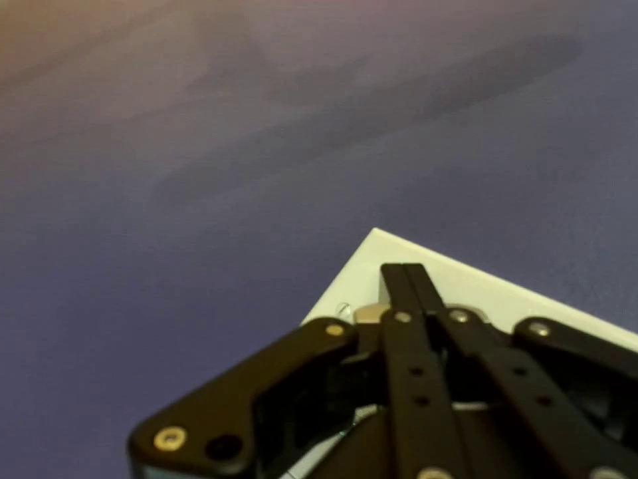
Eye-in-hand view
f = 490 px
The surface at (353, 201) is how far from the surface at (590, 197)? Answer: I get 10.6 cm.
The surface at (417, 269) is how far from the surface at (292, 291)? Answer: I get 8.2 cm.
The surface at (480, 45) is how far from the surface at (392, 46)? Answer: I get 5.6 cm.
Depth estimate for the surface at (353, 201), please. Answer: Roughly 24.6 cm from the viewpoint.
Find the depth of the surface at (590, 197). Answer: Approximately 21.1 cm.
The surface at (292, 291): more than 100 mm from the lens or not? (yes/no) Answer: Yes.
